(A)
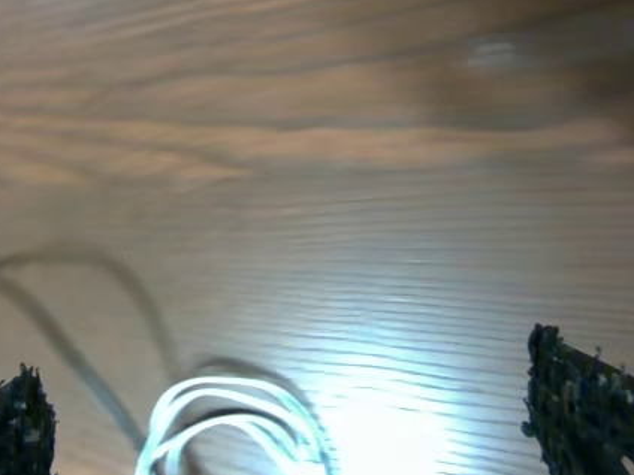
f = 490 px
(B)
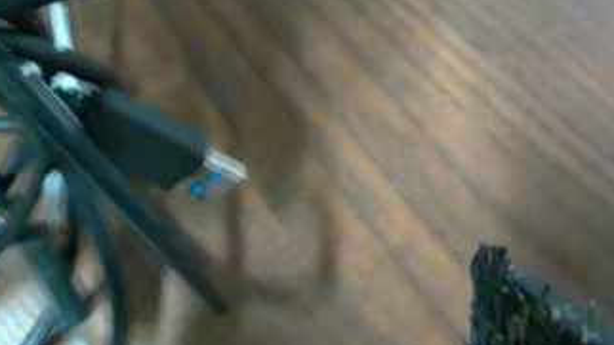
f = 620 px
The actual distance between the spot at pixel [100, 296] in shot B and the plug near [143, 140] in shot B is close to 6.5 centimeters.
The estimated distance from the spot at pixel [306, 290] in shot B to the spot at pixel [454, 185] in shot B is 5.5 centimeters.
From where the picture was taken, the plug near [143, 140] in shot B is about 11.9 centimeters away.
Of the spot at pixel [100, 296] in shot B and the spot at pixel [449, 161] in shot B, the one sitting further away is the spot at pixel [449, 161] in shot B.
